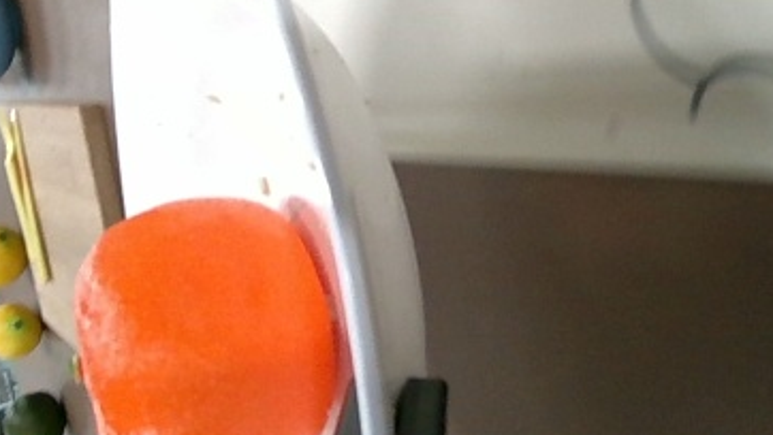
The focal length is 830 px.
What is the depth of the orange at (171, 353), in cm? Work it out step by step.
True size ≈ 6.0 cm
Edge pixels: (83, 377), (329, 312)
Size in pixels = √((329 - 83)² + (377 - 312)²) = 254 px
Depth = focal length × true size / size in pixels = 830 × 6.0 / 254 = 19.6 cm
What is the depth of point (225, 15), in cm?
24.9
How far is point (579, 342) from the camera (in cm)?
25.3
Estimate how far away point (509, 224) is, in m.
0.268
